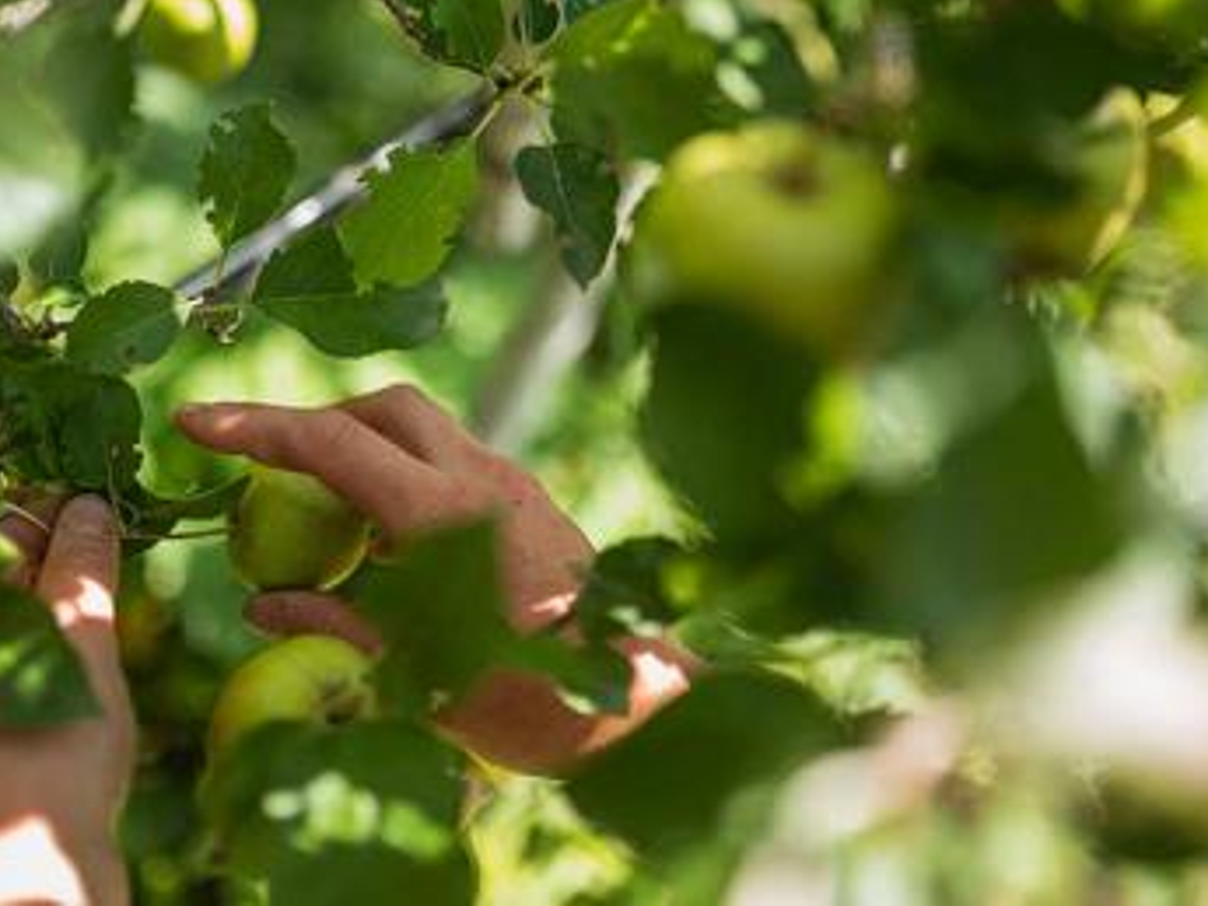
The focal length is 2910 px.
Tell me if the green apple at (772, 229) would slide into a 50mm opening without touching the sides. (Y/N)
N.
